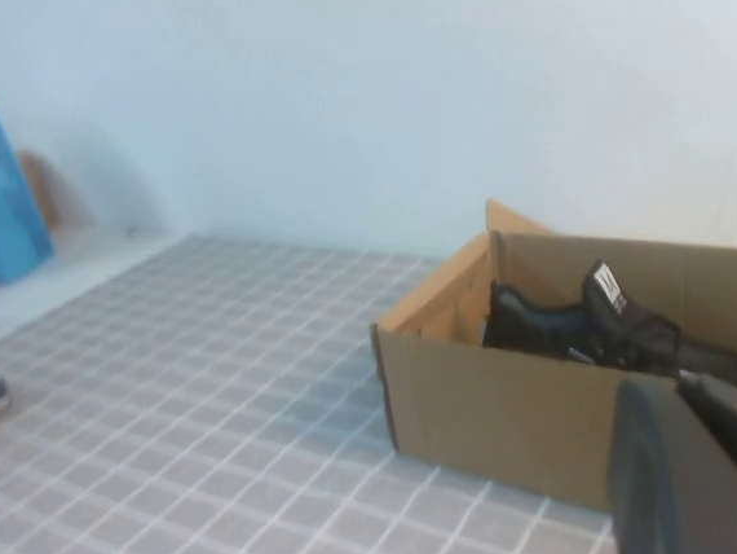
the spot at pixel <234, 511> depth (from camera) = 62 centimetres.
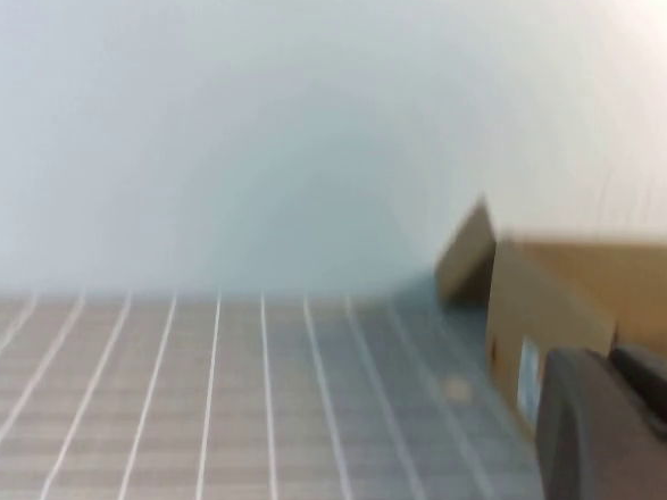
the spot at pixel <106, 36> depth (from camera) = 64 centimetres.
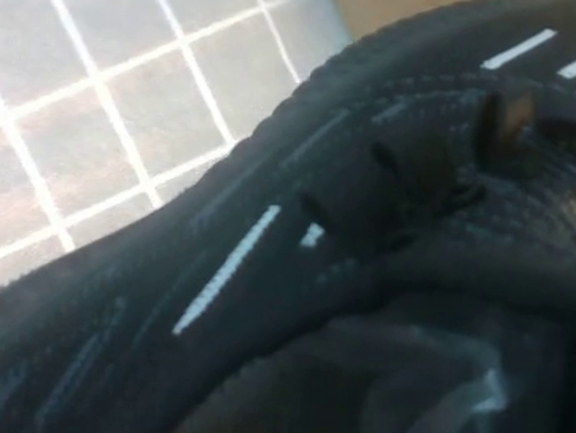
the spot at pixel <307, 46> depth (from camera) = 42 centimetres.
